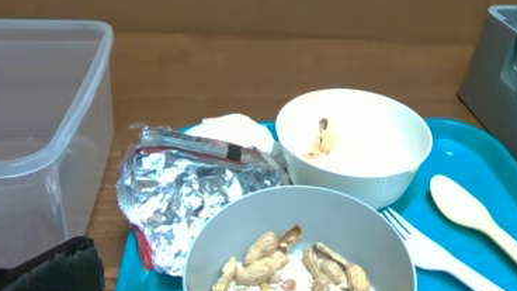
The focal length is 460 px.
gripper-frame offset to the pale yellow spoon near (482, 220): 118 mm right / 149 mm down / 187 mm forward
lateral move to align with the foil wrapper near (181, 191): 87 mm left
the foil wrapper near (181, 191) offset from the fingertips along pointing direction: 164 mm
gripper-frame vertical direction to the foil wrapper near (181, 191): down
